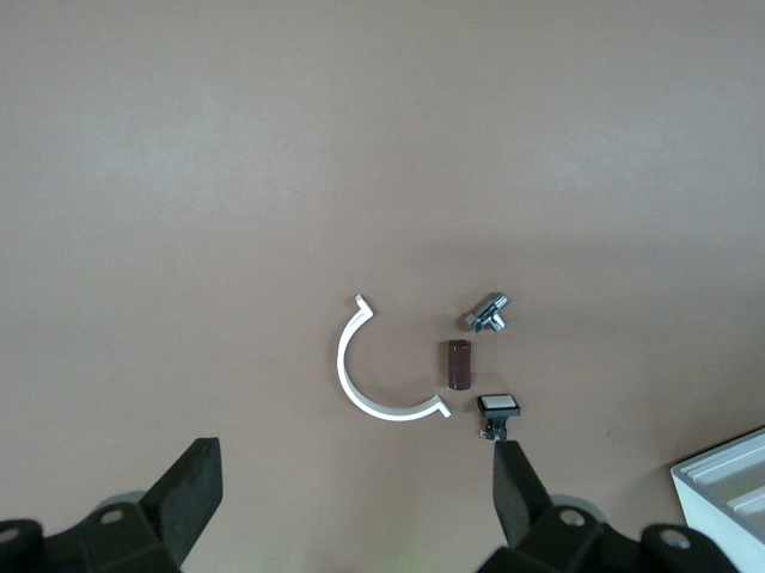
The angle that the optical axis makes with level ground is 79°.
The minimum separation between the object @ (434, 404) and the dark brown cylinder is 1.9 centimetres.
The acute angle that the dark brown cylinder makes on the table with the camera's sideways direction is 90°.
